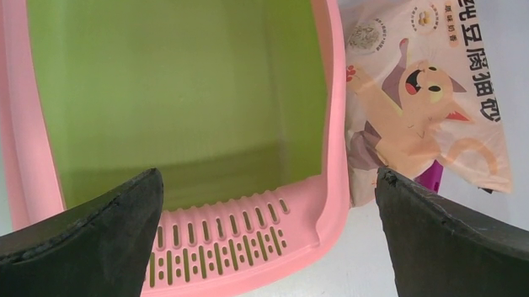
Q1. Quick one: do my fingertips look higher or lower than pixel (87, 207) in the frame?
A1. The fingertips are higher in the frame.

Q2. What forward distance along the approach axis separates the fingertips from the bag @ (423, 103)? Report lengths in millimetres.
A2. 211mm forward.

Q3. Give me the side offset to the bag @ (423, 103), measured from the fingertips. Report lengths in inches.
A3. 7.0in right to line up with the bag @ (423, 103).

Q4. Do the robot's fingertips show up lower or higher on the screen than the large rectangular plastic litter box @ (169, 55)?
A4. In the image, the robot's fingertips appear lower than the large rectangular plastic litter box @ (169, 55).

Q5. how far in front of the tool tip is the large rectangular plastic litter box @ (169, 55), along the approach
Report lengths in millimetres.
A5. About 240mm, forward only.

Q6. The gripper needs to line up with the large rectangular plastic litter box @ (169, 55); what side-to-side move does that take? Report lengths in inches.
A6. It comes to 4.4in left.

